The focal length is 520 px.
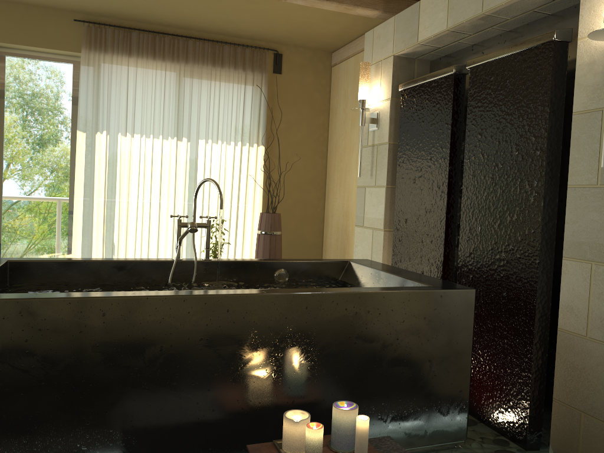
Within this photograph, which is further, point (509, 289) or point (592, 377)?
point (509, 289)

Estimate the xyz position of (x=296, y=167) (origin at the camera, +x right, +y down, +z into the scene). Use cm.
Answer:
(-5, -53, 543)

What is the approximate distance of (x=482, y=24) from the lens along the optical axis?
2.95 meters

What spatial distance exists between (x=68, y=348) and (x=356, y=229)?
265cm

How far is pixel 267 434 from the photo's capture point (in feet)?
6.79

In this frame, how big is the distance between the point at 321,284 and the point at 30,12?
359 cm

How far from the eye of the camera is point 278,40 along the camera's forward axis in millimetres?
5157

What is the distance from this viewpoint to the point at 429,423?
2334 millimetres

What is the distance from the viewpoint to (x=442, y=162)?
3.11 meters

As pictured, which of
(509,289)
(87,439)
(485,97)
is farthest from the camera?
(485,97)

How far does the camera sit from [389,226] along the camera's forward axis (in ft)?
12.2

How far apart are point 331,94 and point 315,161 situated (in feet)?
2.40

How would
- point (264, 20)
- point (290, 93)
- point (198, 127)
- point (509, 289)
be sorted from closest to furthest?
1. point (509, 289)
2. point (264, 20)
3. point (198, 127)
4. point (290, 93)

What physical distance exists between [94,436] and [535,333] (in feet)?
6.27

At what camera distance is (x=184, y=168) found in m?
5.00

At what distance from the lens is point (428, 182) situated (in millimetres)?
3245

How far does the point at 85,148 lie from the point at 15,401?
3.33m

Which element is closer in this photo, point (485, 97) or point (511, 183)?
point (511, 183)

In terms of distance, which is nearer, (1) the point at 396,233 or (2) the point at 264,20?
(1) the point at 396,233

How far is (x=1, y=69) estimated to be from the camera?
4.60 meters

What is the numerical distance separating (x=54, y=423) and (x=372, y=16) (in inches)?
133

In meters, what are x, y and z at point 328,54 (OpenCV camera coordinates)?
(0.28, -1.72, 5.48)

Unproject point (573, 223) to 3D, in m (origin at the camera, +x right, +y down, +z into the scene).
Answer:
(1.15, 0.02, 2.21)
